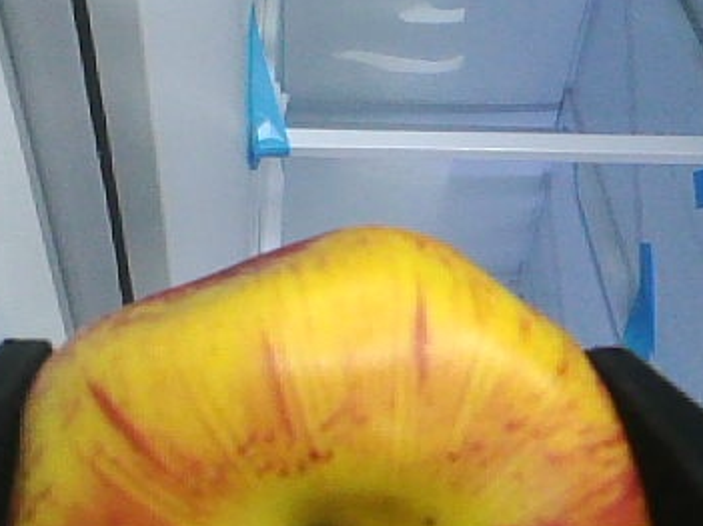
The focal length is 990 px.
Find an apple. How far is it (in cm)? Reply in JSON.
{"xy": [321, 461], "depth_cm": 8.7}
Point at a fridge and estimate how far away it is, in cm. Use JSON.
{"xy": [77, 15], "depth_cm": 30.5}
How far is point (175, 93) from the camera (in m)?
0.380
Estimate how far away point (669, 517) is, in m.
0.080
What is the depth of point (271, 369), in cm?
8.7
